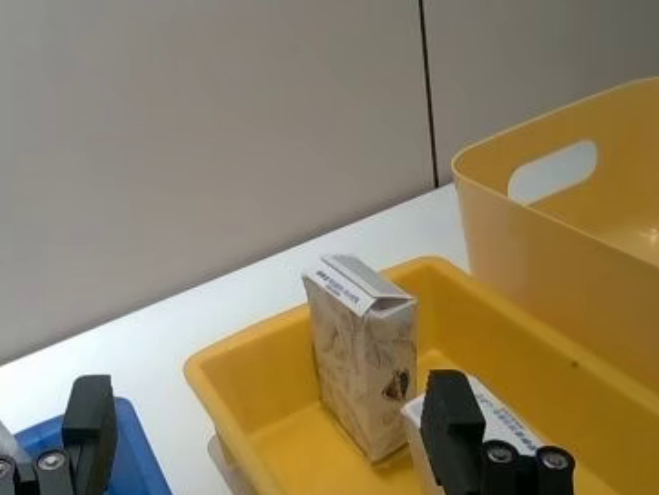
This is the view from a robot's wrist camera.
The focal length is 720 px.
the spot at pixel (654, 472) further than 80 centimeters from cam no
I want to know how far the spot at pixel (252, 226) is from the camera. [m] 0.663 meters
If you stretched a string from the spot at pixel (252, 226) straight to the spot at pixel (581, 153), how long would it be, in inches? 15.1 inches
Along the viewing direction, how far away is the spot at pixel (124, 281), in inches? 24.0 inches
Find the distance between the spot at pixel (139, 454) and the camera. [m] 0.368 meters
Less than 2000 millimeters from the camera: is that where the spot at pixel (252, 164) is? yes
